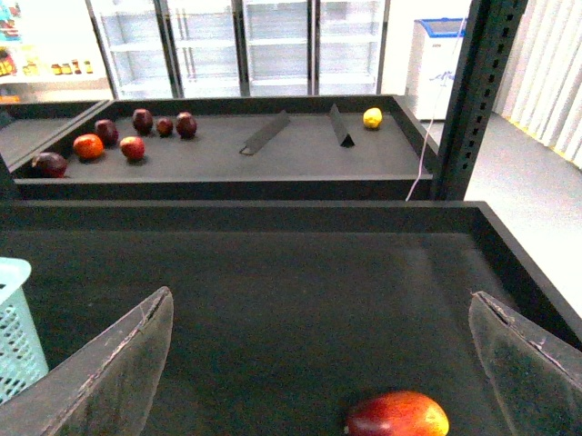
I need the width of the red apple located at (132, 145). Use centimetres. 6.3 cm
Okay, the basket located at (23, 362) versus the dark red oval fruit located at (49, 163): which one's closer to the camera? the basket
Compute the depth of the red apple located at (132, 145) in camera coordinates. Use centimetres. 105.3 cm
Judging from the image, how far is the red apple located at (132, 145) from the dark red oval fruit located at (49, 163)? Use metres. 0.215 m
